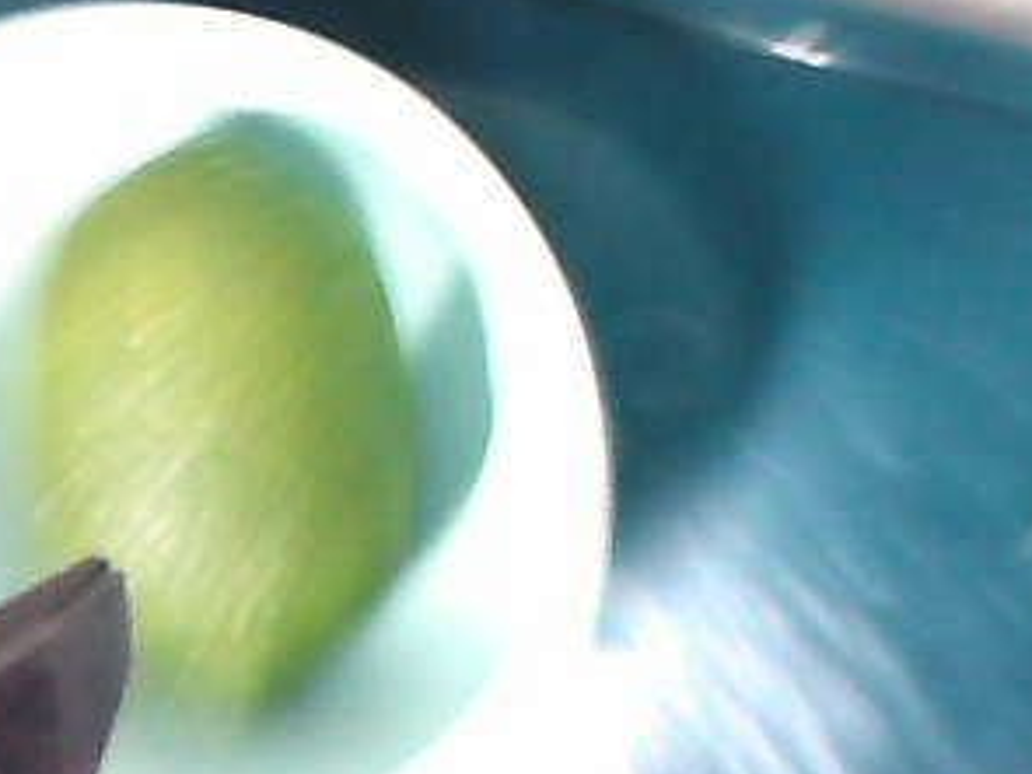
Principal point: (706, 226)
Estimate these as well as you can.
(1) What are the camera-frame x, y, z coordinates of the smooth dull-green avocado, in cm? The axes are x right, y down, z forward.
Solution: (-6.3, 2.2, 20.3)
